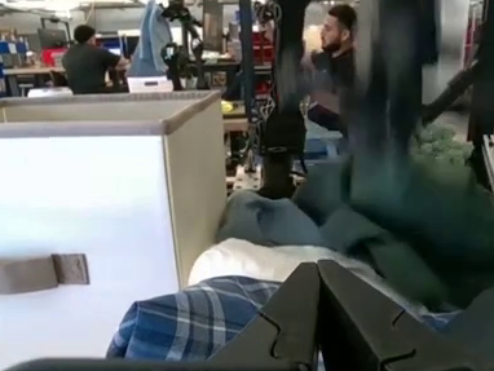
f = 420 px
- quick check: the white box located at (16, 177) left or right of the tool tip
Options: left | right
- left
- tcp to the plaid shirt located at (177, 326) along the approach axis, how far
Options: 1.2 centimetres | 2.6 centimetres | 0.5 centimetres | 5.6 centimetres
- 5.6 centimetres
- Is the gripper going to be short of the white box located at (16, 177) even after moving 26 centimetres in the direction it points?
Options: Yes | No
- No
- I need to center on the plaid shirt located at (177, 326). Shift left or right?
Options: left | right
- left
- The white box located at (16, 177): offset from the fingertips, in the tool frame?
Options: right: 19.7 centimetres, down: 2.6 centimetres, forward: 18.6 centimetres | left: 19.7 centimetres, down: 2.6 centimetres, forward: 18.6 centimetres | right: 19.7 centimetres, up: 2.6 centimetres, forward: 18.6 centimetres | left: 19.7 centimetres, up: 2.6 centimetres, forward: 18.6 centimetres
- left: 19.7 centimetres, down: 2.6 centimetres, forward: 18.6 centimetres
